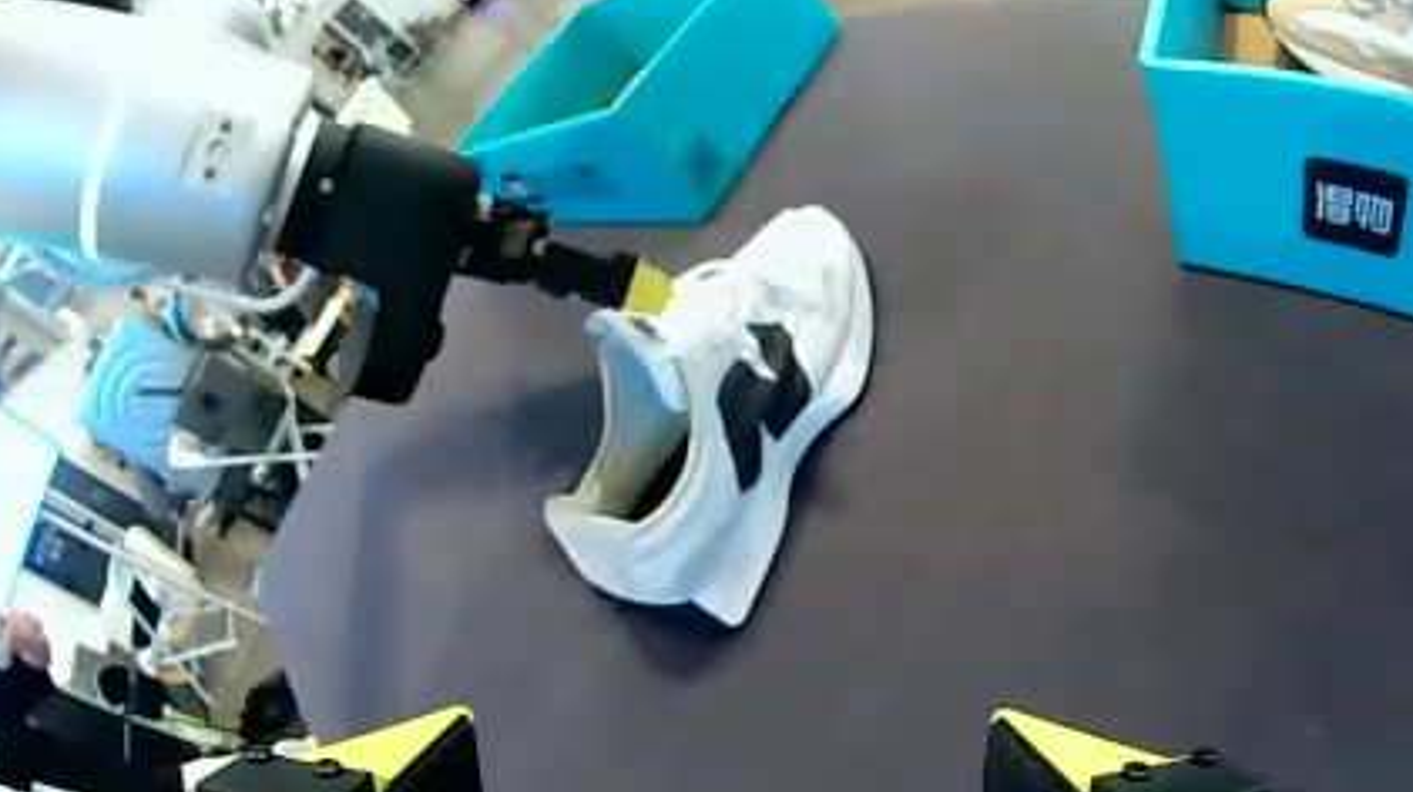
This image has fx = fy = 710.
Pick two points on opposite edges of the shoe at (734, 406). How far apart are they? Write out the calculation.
Physical size: about 13.7 cm
Endpoints: (603, 376), (828, 429)
Apparent size = sqrt((828 - 603)^2 + (429 - 376)^2) = 231 px
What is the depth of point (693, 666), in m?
0.41
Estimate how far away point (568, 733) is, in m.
0.44
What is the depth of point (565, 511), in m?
0.35
